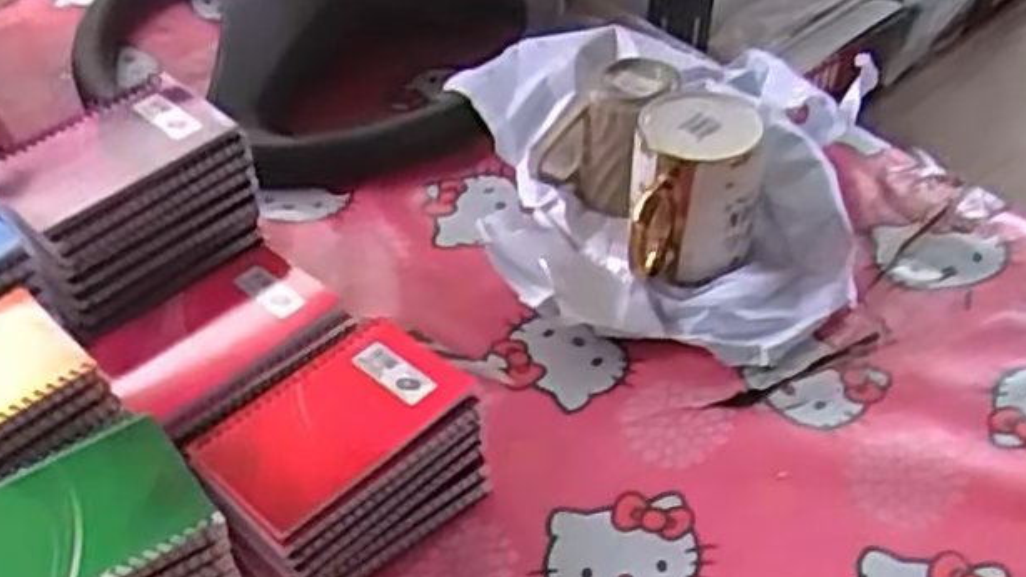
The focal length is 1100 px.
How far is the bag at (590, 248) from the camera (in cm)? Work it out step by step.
Opposite edges: (477, 229), (853, 229)
Actual span ≈ 25.5 cm
Span in pixels = 853 − 477 = 376 px
Distance from the camera = focal length × actual span / span in pixels = 1100 × 25.5 / 376 = 74.6 cm
